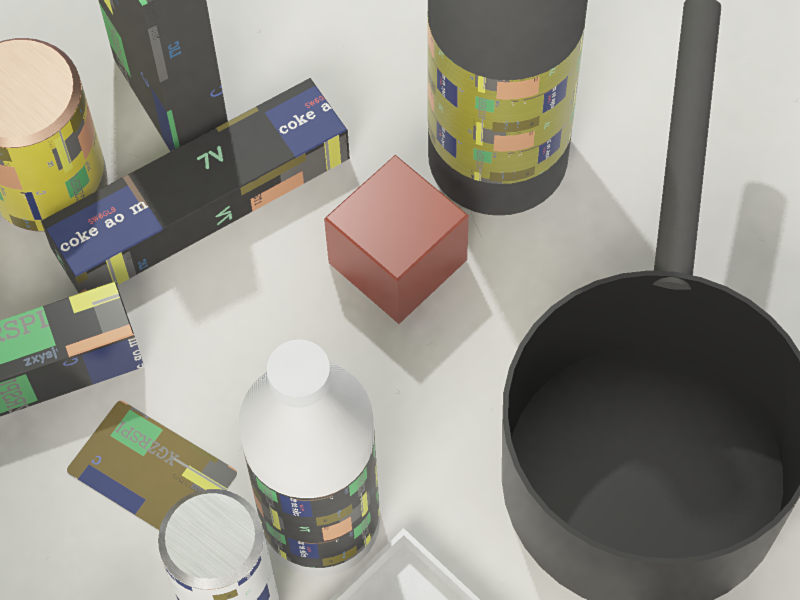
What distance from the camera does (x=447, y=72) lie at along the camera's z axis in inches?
43.40

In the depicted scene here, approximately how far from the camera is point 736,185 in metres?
1.228

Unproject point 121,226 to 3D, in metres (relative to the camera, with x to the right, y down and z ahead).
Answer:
(-0.166, -0.044, 1.180)

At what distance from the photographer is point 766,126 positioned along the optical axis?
49.07 inches

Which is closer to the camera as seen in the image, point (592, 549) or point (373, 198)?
point (592, 549)

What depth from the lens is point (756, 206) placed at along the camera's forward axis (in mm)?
1221

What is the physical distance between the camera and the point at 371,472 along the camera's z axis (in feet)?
3.402

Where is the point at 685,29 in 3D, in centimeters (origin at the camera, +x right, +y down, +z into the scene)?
(16.4, -15.5, 113.9)

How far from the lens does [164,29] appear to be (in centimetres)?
111.1

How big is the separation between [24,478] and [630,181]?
410 millimetres

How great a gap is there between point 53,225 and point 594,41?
36.6 centimetres

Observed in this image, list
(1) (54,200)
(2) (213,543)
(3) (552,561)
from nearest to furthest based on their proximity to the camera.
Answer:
(2) (213,543), (3) (552,561), (1) (54,200)

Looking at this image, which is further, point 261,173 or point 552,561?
point 261,173

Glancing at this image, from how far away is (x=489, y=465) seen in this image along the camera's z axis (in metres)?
1.149

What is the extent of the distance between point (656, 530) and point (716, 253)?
185 millimetres

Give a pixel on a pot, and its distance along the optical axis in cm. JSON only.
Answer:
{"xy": [656, 404], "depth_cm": 116.0}

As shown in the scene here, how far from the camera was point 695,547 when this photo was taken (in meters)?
1.121

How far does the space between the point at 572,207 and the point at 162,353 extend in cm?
26.7

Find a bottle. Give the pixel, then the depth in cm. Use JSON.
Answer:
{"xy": [311, 460], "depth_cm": 97.9}
